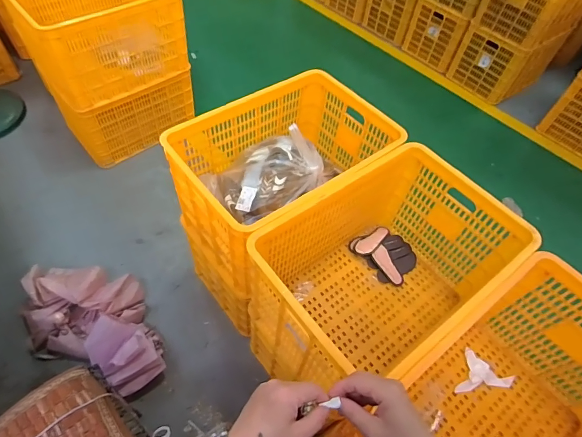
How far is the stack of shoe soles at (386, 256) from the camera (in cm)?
122.5
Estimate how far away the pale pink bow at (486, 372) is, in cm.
102.4
